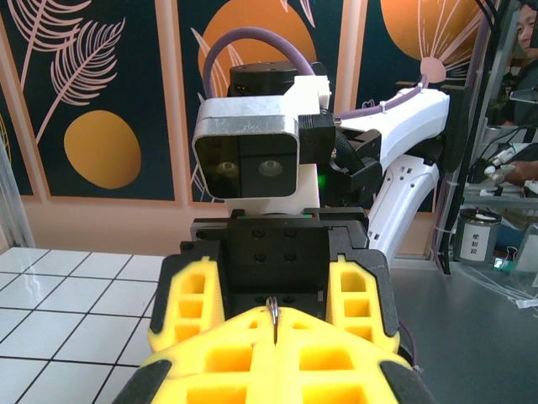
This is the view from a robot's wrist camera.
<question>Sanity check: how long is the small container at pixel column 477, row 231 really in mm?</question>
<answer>Around 125 millimeters</answer>
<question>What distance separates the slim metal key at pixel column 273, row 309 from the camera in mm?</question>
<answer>Around 88 millimeters</answer>
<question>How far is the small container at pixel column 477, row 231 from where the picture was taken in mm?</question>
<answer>Around 704 millimeters</answer>
